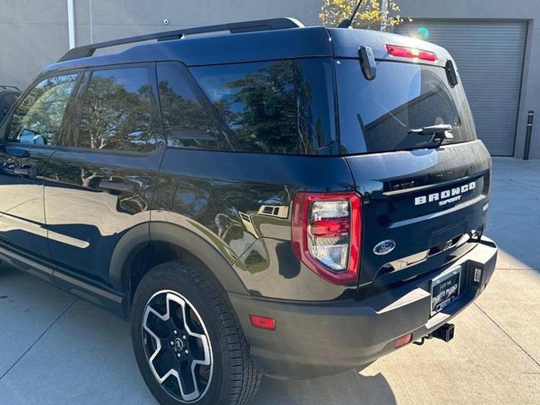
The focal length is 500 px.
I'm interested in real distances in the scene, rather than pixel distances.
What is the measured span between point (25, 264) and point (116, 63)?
1.71 m

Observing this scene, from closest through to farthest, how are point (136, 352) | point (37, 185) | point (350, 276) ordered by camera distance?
1. point (350, 276)
2. point (136, 352)
3. point (37, 185)

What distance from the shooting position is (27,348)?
3339 mm

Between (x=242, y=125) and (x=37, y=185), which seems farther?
(x=37, y=185)

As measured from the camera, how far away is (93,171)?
9.53 feet

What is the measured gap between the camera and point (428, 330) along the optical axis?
250cm

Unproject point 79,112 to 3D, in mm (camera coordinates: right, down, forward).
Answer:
(-1219, -574, 3155)

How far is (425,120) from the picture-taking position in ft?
8.63

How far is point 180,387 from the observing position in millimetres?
2608

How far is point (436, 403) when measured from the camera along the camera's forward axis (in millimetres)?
2897

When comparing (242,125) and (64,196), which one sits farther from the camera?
(64,196)

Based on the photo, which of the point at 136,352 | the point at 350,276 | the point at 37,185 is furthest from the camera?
the point at 37,185

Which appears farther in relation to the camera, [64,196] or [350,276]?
[64,196]

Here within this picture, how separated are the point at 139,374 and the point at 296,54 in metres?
2.15

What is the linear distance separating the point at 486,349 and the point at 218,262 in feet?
7.43

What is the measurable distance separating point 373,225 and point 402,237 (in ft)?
0.76

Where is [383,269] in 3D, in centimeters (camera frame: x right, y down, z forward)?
(50, 30, 226)

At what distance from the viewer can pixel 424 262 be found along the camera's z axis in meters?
2.52

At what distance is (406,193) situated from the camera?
2.30 meters

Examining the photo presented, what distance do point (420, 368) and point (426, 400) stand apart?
38 cm

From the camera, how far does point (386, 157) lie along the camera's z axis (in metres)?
2.27

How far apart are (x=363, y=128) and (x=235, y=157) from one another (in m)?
0.58

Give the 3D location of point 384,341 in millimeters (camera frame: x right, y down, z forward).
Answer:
(495, 604, 2210)
